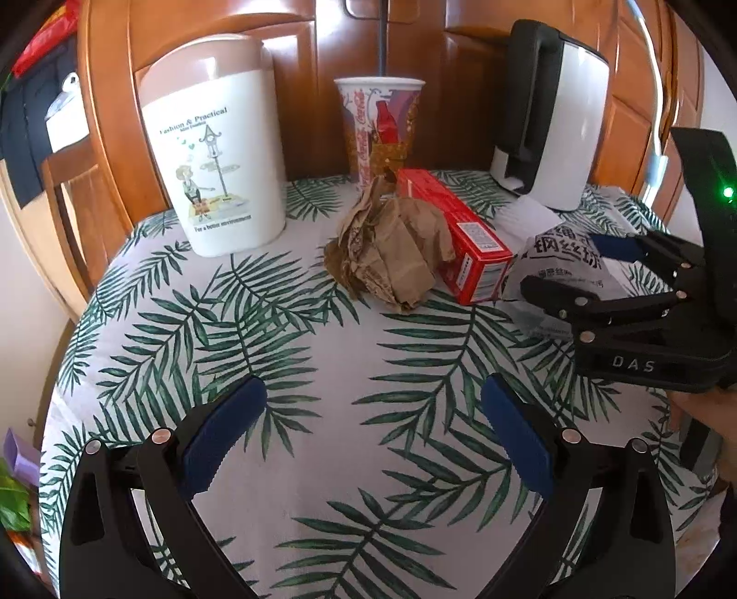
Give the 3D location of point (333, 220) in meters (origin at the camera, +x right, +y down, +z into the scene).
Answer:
(-0.030, -0.075, 0.258)

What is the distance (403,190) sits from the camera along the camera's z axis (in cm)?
24.2

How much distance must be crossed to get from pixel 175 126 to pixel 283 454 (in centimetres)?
21.5

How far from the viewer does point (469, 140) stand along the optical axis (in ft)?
1.086

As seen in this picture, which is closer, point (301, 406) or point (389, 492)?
point (389, 492)

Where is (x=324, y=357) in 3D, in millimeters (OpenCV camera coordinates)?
(-24, 33, 159)

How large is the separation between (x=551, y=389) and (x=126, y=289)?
0.358 m

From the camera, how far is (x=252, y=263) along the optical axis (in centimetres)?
21.8

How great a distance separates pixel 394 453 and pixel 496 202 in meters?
0.286

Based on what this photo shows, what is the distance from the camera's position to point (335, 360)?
158 millimetres

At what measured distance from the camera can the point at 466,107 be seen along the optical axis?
0.968ft

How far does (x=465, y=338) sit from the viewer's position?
167 mm

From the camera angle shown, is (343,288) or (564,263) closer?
(564,263)

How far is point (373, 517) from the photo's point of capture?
0.100 meters

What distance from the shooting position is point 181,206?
0.182m

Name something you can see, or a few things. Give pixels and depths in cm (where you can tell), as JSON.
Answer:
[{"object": "printed paper cup", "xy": [380, 125], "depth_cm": 22.3}, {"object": "white lidded bin", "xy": [217, 161], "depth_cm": 16.4}, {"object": "white electric kettle", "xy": [552, 125], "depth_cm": 21.5}, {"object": "crumpled brown paper bag", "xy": [392, 249], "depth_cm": 14.9}, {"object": "chair", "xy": [69, 198]}, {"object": "red carton", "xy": [456, 240], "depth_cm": 17.2}]

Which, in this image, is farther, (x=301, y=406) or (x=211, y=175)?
(x=211, y=175)

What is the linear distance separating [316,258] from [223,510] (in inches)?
7.29
